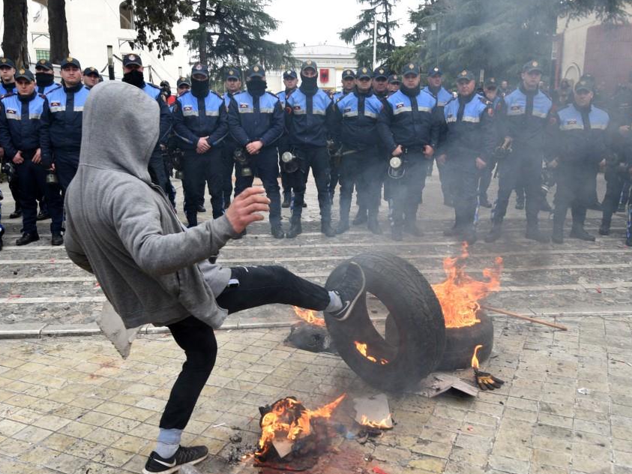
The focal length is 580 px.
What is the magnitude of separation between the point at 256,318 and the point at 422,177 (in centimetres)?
436

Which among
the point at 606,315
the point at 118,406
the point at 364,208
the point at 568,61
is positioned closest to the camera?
the point at 118,406

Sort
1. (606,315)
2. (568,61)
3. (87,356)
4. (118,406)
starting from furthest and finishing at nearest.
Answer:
1. (568,61)
2. (606,315)
3. (87,356)
4. (118,406)

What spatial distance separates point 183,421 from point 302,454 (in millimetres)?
707

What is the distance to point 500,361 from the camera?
460 centimetres

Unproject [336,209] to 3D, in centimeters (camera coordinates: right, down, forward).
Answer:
(40, -54, 1140)

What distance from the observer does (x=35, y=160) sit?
824 centimetres

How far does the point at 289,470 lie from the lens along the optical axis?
3.17m

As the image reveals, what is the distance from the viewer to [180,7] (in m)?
18.9

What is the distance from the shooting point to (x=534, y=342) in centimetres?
498

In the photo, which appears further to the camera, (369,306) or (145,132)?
(369,306)

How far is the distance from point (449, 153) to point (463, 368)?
16.8 feet

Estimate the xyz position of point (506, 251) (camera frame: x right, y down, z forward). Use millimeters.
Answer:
(2691, 209, 8150)

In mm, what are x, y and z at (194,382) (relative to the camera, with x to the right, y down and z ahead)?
(-653, 781, 3079)

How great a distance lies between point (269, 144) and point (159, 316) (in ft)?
20.1

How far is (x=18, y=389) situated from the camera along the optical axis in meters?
4.14

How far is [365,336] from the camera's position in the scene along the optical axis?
4.22 m

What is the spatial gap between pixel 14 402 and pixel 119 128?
2.40 meters

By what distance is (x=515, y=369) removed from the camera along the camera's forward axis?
4449 mm

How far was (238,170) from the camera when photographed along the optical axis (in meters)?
8.92

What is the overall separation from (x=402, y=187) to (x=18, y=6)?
11.2 metres

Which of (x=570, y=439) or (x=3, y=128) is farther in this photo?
(x=3, y=128)

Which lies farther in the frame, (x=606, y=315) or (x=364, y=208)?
(x=364, y=208)
